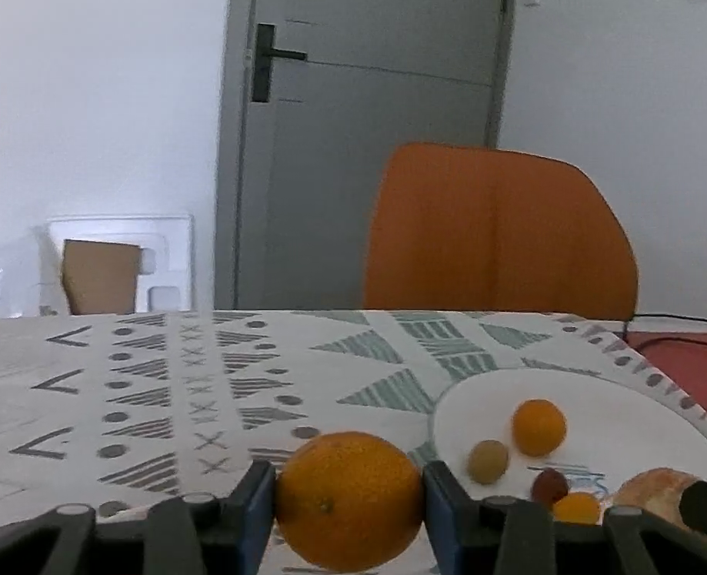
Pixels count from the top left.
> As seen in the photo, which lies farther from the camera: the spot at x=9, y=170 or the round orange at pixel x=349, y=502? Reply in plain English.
Comparing how far the spot at x=9, y=170 and the round orange at pixel x=349, y=502 are from the camera, the farther is the spot at x=9, y=170.
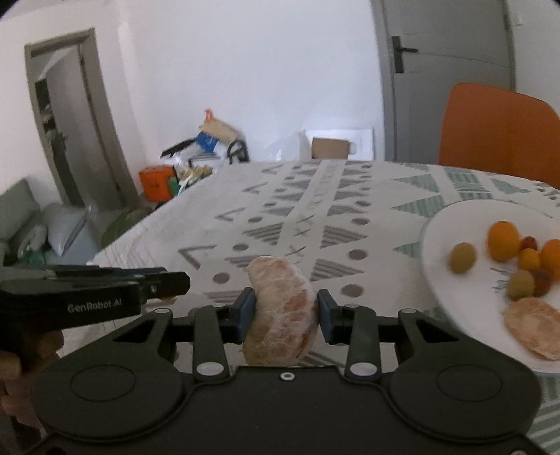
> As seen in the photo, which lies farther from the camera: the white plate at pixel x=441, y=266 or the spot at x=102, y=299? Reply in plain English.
Comparing how far the white plate at pixel x=441, y=266 and the spot at x=102, y=299 are from the camera, the farther is the white plate at pixel x=441, y=266.
